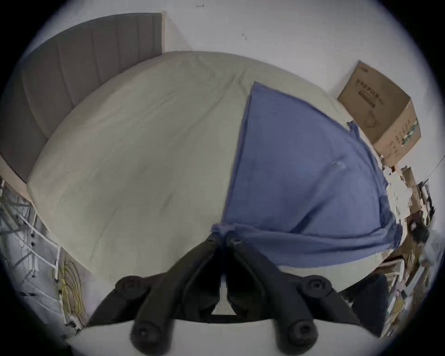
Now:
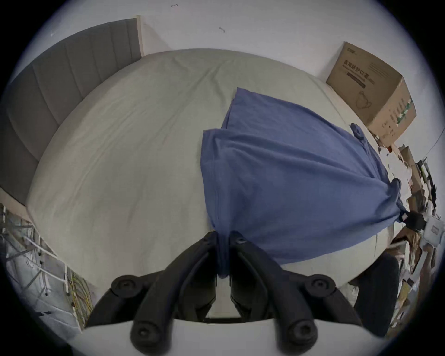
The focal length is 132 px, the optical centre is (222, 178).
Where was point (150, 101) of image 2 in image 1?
[180, 94]
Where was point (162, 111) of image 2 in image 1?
[194, 105]
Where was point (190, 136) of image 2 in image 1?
[225, 133]
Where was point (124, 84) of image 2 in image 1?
[149, 75]
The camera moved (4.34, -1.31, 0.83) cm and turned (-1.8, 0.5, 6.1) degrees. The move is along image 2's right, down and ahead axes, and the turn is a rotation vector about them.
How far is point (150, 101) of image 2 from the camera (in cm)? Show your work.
In image 1: (180, 94)
Lens distortion: too large to triangulate
Estimated depth ≈ 23.0 cm
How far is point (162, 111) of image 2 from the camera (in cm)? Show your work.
In image 1: (194, 105)
Lens distortion: too large to triangulate
Estimated depth ≈ 21.3 cm
